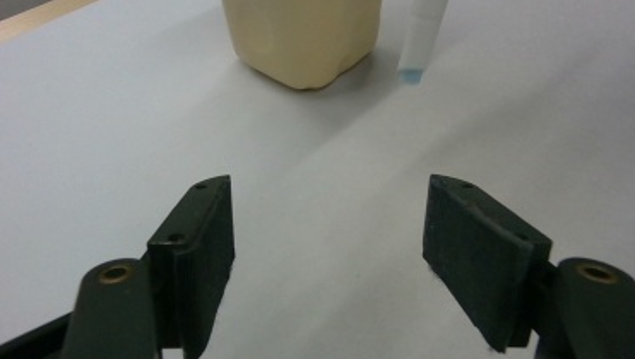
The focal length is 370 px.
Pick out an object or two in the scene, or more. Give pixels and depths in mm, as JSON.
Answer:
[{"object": "cup", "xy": [305, 23], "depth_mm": 198}]

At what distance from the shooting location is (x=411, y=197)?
19.4cm

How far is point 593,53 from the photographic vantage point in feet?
0.864

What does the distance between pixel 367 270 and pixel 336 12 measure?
0.449ft

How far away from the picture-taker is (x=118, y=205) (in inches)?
7.75

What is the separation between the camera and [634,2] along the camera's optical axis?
301mm

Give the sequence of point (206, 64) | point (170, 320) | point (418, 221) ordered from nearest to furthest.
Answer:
point (170, 320) → point (418, 221) → point (206, 64)

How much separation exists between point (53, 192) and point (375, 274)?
0.601 feet

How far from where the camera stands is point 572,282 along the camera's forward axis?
66mm

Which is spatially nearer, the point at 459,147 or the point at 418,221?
the point at 418,221

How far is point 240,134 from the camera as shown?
8.94 inches

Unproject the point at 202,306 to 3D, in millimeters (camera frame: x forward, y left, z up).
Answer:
(72, 22, -25)

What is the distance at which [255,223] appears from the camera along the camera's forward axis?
18.8 cm

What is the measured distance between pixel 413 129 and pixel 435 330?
116mm

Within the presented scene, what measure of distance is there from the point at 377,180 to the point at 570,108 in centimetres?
13.2

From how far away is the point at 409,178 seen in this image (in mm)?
202

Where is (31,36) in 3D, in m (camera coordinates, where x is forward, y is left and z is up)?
(0.310, 0.251, 0.126)

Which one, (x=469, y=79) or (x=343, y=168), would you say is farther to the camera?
(x=469, y=79)
